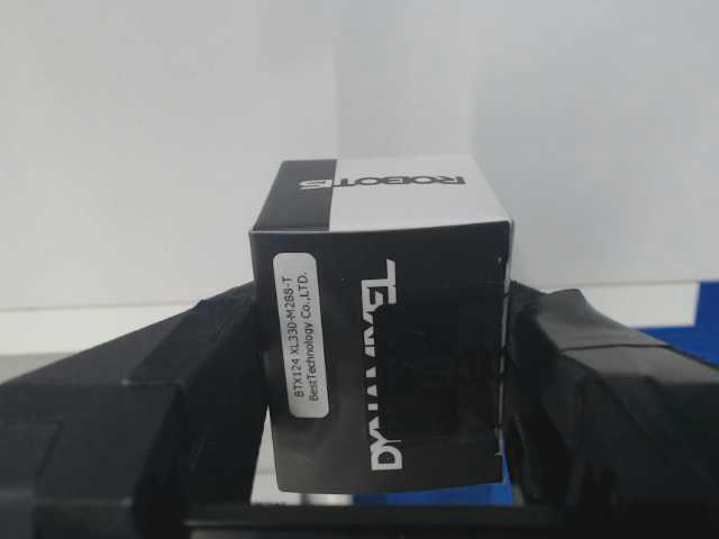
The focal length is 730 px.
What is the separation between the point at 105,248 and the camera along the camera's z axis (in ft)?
0.746

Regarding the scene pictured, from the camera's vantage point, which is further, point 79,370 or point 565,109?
point 565,109

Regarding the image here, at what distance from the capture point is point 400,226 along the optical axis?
0.377 ft

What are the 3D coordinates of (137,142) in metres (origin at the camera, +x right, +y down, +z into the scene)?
(-0.064, -0.041, 0.215)

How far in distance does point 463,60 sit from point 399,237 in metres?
0.110

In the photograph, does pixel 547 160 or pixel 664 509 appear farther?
pixel 547 160

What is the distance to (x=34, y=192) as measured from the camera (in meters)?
0.221

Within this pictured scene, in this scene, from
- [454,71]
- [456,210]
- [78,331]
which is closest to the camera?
[456,210]

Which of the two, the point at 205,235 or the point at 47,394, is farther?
the point at 205,235

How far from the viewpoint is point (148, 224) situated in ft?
0.736

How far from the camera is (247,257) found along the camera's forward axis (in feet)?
0.748

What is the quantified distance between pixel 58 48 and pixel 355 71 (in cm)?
8.4

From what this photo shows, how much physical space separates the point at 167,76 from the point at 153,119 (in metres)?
0.013

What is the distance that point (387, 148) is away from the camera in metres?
0.216

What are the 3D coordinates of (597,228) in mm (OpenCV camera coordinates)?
(74, -16, 225)

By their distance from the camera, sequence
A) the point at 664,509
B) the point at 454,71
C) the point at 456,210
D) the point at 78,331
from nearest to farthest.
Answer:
the point at 664,509 → the point at 456,210 → the point at 454,71 → the point at 78,331

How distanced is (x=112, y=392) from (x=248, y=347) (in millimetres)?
41

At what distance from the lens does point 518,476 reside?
0.398 ft

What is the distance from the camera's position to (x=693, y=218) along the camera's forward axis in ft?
0.735

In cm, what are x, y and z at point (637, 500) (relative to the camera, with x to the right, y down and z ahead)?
(3.0, 2.3, 7.7)

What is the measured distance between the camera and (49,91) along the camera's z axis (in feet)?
0.688

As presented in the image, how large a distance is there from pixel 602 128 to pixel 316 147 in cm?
8.4

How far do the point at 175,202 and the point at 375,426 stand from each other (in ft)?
0.387
